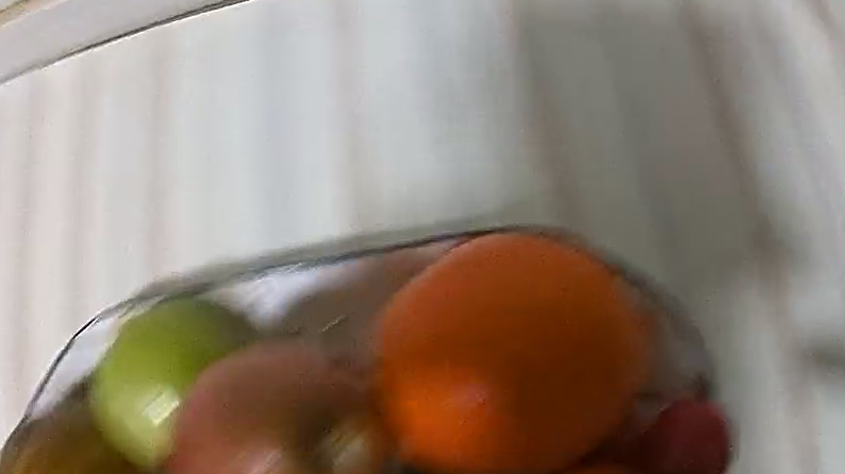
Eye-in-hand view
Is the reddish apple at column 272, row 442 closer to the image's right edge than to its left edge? No.
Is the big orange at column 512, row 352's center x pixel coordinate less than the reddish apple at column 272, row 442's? No.
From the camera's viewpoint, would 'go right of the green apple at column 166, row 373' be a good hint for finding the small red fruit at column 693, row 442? Yes.
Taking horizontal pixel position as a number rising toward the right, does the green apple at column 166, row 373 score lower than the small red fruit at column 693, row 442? Yes.
